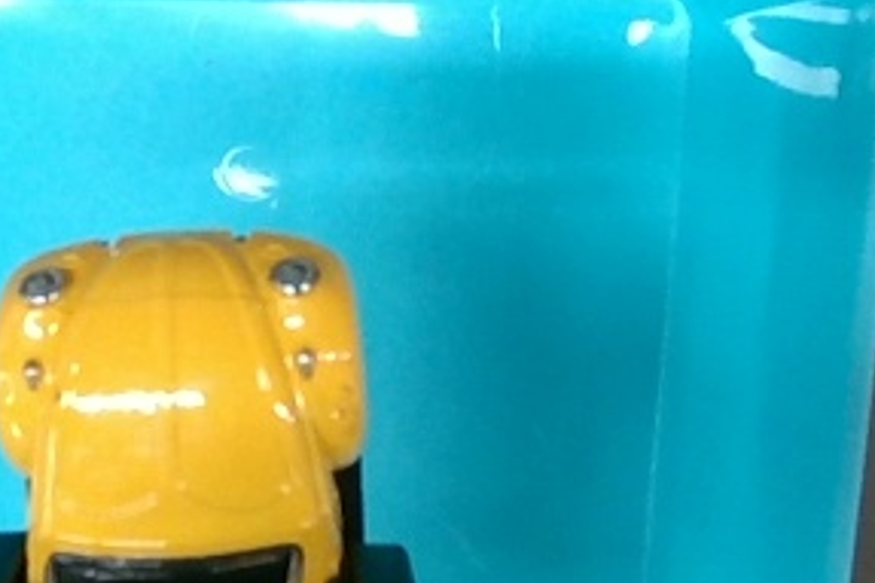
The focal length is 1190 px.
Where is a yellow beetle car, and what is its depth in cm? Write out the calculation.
Pixel: (178, 373)
Edge pixels: (28, 576), (333, 576)
Apparent size = 333 − 28 = 305 px
Actual size ≈ 3.7 cm
Distance from the camera = focal length × actual size / apparent size = 1190 × 3.7 / 305 = 14.4 cm
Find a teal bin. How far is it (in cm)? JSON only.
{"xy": [583, 129], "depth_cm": 30.2}
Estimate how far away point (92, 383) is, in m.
0.143
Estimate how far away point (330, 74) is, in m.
0.307
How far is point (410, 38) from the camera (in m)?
0.304
